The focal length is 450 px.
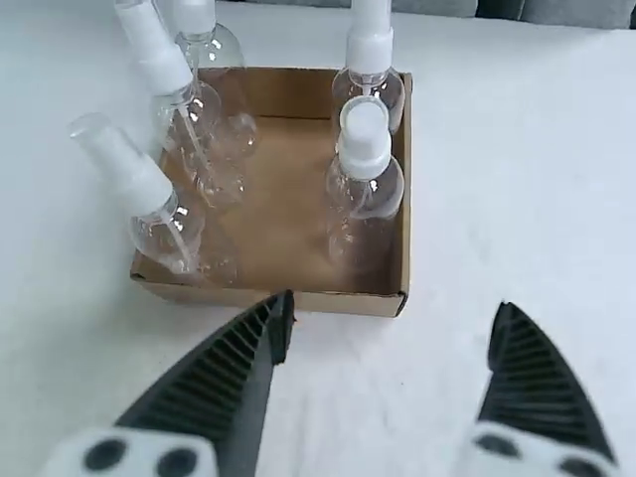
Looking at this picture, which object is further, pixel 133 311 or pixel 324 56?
pixel 324 56

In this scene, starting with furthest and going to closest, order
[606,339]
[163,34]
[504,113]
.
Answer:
[504,113] → [606,339] → [163,34]

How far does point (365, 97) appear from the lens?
18.8 cm

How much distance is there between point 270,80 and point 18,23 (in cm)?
25.3

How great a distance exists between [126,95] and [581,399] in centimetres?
37.0

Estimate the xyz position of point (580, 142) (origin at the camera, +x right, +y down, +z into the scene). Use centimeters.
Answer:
(19.1, -7.3, 34.1)

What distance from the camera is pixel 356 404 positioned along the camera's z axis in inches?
10.57

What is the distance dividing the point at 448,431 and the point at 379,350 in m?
0.060

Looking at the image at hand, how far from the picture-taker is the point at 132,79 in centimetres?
36.2

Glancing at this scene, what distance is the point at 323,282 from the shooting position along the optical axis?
0.976ft

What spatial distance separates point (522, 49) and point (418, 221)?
0.185 meters

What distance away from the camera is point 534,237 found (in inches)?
12.25

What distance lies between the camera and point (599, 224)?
315mm

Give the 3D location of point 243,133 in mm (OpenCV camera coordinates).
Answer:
(-61, -76, 325)

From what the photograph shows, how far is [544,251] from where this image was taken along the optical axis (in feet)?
1.007

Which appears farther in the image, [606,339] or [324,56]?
[324,56]

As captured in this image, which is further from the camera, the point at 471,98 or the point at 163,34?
the point at 471,98

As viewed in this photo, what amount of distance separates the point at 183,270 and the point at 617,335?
26.8 centimetres

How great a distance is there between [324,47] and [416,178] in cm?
14.2

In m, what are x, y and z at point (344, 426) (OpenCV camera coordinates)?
(0.010, 0.110, 0.264)

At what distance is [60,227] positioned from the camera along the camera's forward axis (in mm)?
314

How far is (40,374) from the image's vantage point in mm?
275

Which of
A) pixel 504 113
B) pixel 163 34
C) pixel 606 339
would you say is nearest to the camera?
pixel 163 34
